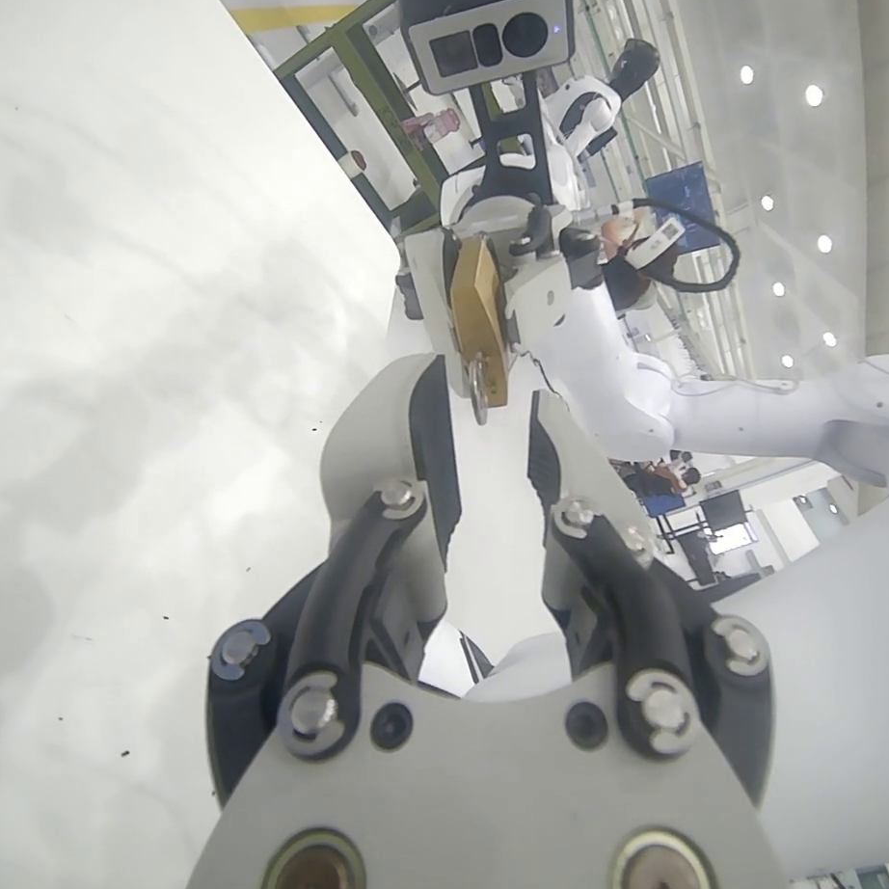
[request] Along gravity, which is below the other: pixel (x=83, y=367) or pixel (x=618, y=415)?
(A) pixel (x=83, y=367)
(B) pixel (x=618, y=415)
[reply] A
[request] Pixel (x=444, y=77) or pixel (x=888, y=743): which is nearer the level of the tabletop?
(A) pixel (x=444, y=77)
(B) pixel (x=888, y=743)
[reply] A
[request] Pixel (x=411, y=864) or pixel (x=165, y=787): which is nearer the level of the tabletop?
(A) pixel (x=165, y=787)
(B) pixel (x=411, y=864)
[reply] A
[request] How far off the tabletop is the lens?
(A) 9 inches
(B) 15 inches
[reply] A
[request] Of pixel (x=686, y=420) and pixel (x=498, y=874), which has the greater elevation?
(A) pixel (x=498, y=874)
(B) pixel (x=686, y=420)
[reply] B
